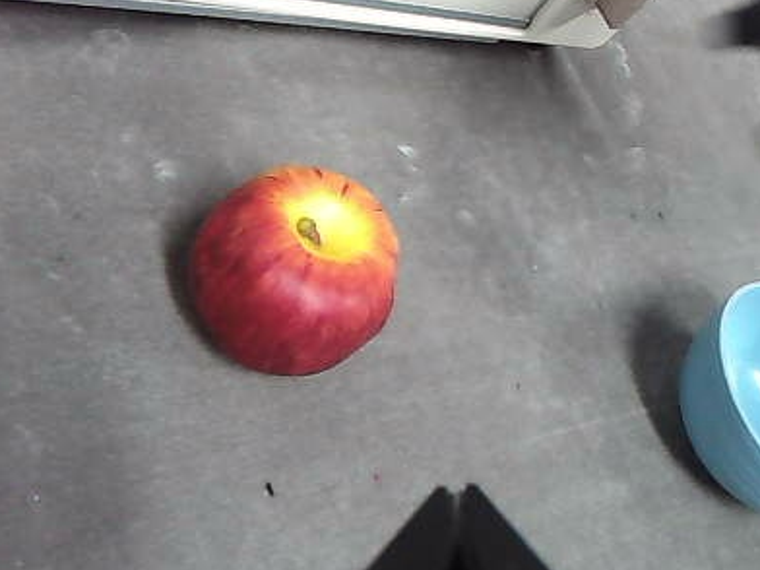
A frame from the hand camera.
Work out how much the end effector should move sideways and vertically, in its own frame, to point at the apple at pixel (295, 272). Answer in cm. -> Move 5.6 cm left and 2.4 cm down.
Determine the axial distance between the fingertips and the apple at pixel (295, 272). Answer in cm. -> Estimated 17.3 cm.
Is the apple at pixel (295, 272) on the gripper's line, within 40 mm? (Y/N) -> N.
